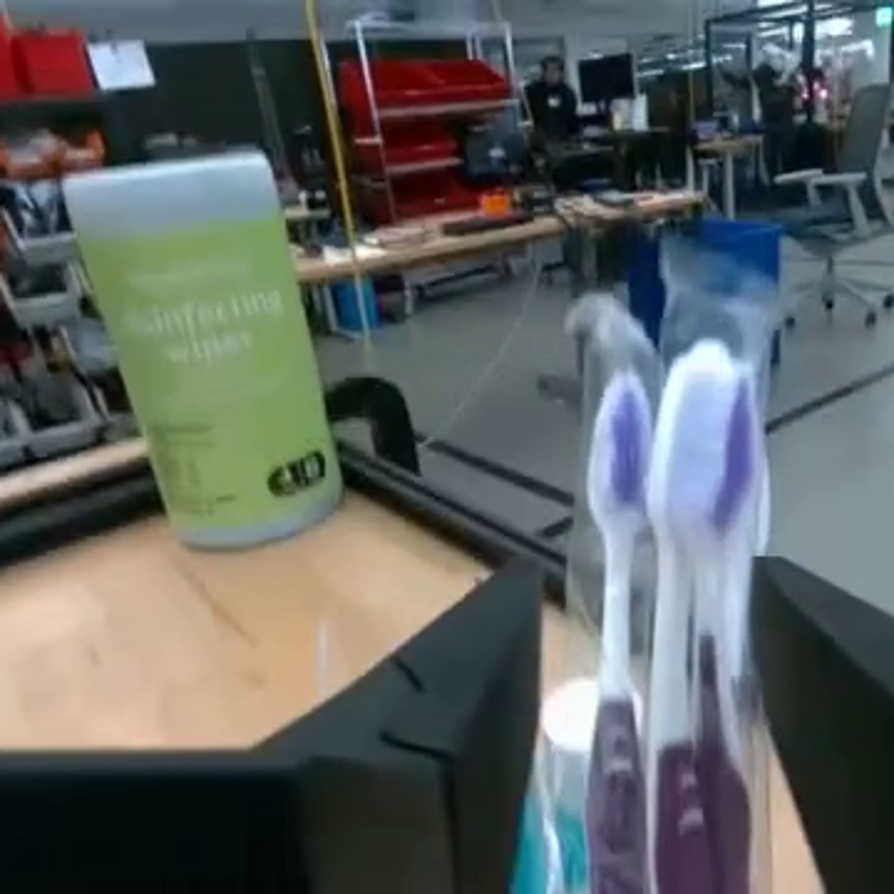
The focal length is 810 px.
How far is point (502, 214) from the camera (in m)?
2.658
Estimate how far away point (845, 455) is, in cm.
254.2
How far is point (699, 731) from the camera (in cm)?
13.1
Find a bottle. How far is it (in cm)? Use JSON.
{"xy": [180, 234], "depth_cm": 40.6}
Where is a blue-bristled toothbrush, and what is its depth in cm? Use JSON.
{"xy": [622, 783], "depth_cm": 14.1}
